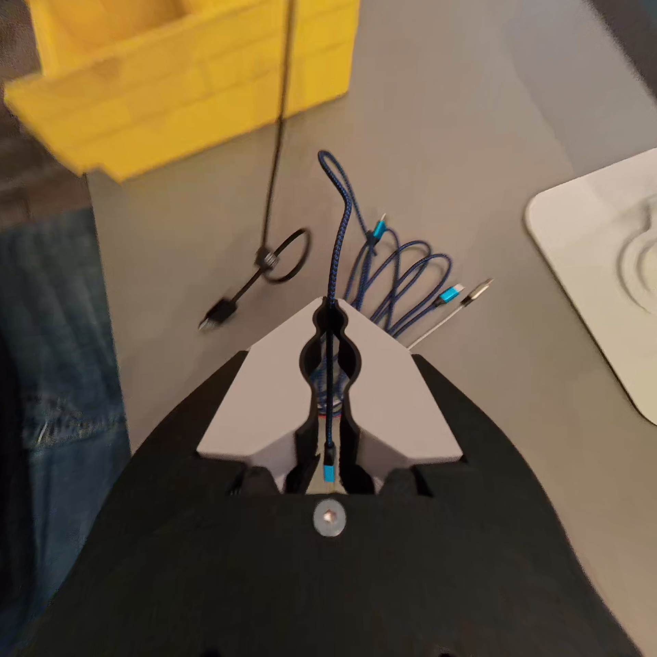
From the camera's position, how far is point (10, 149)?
120.2cm

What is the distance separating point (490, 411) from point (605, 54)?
15.35 inches

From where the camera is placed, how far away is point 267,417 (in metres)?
0.072

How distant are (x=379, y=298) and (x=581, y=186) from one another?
8.53 inches

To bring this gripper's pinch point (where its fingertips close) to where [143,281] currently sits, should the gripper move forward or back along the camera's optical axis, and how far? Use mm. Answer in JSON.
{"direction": "forward", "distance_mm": 123}

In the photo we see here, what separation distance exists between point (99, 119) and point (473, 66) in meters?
0.370

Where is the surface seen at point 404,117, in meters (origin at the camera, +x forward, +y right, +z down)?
(0.290, 0.080, -0.223)

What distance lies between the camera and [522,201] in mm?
264

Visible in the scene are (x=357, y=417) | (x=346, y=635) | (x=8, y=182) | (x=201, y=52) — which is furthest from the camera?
(x=8, y=182)

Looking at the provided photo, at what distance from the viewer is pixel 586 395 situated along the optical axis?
227 mm

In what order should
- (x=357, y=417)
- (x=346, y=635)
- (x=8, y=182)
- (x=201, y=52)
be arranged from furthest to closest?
1. (x=8, y=182)
2. (x=201, y=52)
3. (x=357, y=417)
4. (x=346, y=635)

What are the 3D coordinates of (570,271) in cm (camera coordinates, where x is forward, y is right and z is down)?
(24.4, 21.4, -5.0)

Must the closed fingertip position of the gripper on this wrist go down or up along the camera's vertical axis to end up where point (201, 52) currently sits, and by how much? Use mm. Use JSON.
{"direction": "up", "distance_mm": 201}

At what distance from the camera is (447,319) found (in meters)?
0.247

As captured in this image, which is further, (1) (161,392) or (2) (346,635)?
(1) (161,392)

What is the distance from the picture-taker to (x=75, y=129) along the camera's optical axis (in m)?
0.235

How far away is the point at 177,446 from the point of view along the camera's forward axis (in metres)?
0.065

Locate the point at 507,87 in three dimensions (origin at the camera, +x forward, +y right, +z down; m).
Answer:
(0.288, 0.187, -0.252)

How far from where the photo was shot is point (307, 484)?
22.7 cm

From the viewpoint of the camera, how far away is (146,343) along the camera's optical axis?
0.262 meters

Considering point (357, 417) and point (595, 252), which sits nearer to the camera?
point (357, 417)

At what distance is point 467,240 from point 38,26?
1.560ft

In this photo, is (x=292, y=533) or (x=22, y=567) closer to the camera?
(x=292, y=533)

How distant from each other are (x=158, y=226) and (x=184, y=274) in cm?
6.3

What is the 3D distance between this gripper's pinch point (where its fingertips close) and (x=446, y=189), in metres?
0.206

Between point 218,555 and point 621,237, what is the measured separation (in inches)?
14.33

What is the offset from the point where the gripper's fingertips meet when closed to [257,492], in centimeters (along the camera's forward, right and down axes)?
(-9.6, -1.5, 4.8)
